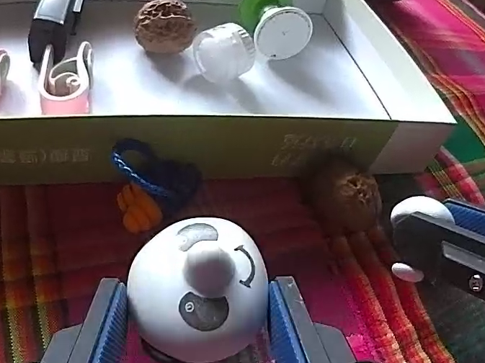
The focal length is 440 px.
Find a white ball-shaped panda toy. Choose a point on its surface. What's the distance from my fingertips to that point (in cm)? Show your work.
Where the fingertips would meet: at (195, 291), depth ~ 13.1 cm
White ball-shaped panda toy: at (197, 280), depth ~ 11.1 cm
Forward = object depth - fingertip depth = 11.1 - 13.1 = -2.0 cm
Right of the fingertips ~ 0.1 cm
Down from the fingertips ~ -0.8 cm
Straight-line distance = sqrt(forward**2 + right**2 + down**2) = sqrt((-2.0)**2 + 0.1**2 + (-0.8)**2) = 2.2 cm
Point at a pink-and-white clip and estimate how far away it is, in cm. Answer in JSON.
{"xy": [65, 85], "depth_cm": 18.3}
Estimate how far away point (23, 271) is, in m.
0.14
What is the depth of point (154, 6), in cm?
20.9
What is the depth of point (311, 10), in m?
0.28
